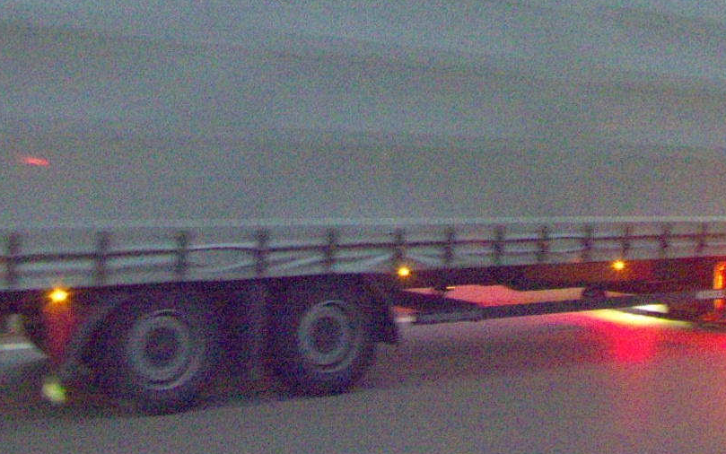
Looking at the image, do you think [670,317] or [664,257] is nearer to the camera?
[664,257]

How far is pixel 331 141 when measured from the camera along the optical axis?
6.49 m

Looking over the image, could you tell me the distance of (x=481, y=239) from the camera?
7266 mm

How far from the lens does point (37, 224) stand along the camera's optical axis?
5263 millimetres

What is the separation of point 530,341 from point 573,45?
130 inches

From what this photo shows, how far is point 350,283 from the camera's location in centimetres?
724

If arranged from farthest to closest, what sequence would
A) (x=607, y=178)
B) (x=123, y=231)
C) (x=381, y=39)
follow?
1. (x=607, y=178)
2. (x=381, y=39)
3. (x=123, y=231)

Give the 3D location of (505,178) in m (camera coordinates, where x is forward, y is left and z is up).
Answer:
(7.44, -1.18, 0.38)

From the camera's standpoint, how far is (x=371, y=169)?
6657 millimetres

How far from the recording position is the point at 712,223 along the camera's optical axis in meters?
8.95

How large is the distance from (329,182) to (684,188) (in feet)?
13.3

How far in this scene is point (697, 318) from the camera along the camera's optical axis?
945cm

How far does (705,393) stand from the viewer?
7.25 meters

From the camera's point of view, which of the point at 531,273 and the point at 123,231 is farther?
the point at 531,273

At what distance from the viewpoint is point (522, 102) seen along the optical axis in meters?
7.50

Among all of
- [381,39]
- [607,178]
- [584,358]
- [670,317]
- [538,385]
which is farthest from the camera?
[670,317]

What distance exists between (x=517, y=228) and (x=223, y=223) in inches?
107

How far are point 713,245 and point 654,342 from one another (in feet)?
4.11

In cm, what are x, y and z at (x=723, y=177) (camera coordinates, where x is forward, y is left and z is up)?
(902, -355, 48)

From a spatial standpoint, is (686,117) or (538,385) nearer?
(538,385)

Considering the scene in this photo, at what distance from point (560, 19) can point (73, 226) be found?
4.53 m

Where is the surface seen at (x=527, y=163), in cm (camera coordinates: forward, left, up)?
(752, -136, 51)

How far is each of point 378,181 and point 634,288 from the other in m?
4.18
